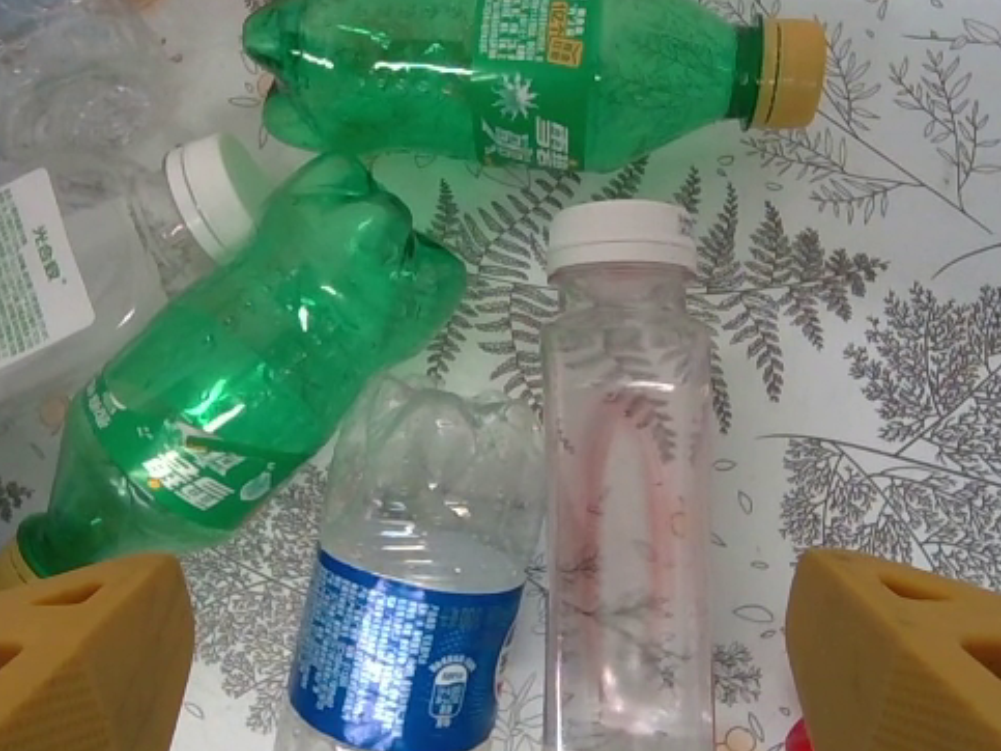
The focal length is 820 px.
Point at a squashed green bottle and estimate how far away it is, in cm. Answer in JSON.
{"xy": [554, 59], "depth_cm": 21.0}
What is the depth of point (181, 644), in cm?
9.2
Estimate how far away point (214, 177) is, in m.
0.239
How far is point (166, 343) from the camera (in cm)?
21.7
